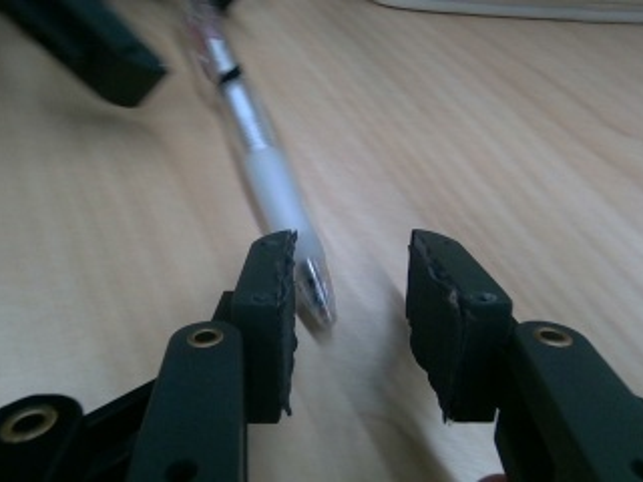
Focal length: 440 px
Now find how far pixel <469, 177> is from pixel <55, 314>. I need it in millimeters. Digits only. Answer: 123
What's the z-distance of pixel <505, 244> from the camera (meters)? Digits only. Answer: 0.124
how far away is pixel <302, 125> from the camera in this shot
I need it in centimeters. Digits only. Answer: 14.6
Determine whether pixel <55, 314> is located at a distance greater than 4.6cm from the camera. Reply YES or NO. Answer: YES
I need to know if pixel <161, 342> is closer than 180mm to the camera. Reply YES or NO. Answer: YES
